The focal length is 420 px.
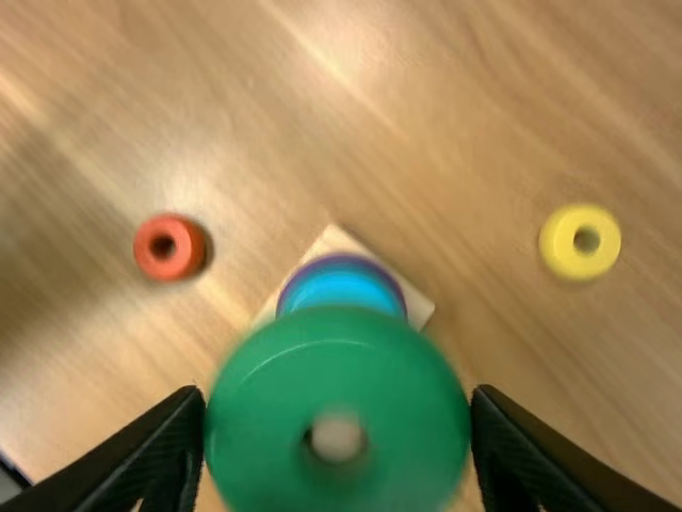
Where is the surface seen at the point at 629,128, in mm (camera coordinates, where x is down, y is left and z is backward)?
(-86, -197, -273)

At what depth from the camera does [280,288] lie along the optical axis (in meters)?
0.272

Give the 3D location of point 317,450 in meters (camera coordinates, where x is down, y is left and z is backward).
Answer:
(0.041, 0.004, -0.088)

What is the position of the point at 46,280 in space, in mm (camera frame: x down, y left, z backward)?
(15, 195, -278)

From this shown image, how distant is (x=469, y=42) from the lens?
0.899 feet

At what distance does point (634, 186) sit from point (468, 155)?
11.3cm

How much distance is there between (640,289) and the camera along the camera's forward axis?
274mm

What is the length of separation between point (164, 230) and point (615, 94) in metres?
0.308

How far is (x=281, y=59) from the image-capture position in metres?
0.276

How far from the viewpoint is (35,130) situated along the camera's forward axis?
0.911 feet

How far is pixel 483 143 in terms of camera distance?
275mm

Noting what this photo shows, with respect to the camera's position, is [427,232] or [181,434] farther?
[427,232]

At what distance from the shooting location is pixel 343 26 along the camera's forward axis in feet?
0.902

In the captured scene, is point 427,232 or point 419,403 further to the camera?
point 427,232

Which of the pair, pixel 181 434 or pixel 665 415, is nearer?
pixel 181 434

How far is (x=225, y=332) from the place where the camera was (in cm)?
27.7

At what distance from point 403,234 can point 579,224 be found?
0.355ft

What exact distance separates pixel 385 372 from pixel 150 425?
0.143ft

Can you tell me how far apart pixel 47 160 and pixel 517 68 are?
1.058ft

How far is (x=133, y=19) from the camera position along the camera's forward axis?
27.7cm

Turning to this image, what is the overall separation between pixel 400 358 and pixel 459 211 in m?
0.214
